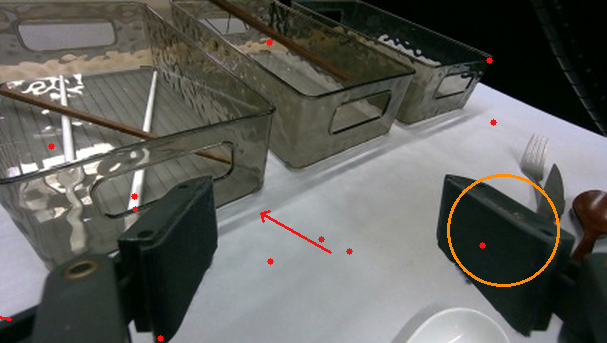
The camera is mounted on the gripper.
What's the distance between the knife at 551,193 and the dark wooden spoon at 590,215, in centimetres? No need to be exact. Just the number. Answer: 4
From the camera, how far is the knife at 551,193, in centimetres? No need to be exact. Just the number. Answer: 32
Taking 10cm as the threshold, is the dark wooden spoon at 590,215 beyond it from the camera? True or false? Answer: True
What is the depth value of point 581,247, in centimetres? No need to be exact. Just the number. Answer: 26
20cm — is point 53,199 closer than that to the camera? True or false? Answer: True
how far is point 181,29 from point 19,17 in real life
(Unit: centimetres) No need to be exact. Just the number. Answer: 15
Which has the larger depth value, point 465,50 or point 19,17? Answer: point 465,50
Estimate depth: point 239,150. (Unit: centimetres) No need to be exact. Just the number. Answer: 21
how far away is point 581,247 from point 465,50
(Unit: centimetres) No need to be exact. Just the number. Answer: 29
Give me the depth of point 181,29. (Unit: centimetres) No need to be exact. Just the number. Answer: 36
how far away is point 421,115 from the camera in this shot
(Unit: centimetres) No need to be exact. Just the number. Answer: 39
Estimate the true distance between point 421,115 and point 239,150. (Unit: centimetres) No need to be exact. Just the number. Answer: 26
